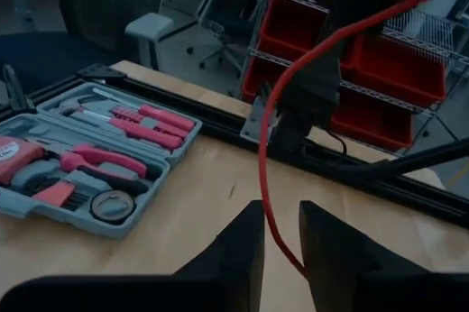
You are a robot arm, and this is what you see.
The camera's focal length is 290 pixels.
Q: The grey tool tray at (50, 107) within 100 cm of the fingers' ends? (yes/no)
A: yes
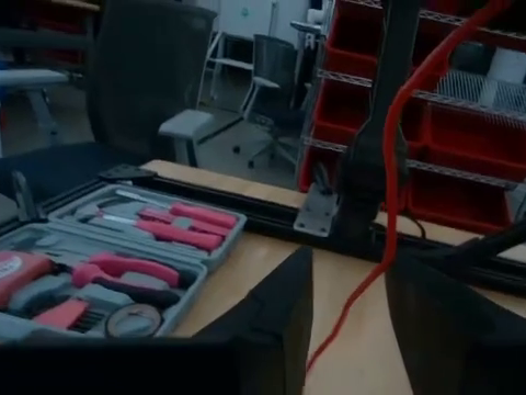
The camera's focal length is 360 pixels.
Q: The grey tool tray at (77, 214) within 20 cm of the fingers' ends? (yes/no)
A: no
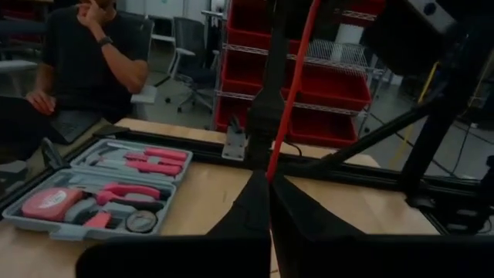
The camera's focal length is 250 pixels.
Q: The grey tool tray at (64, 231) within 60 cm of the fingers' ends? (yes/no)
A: yes
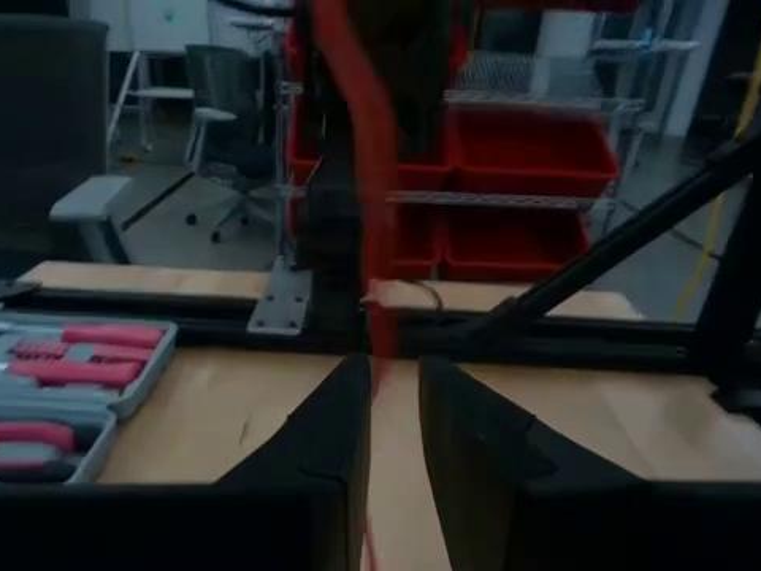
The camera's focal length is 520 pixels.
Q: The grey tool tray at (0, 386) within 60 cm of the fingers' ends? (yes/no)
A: yes
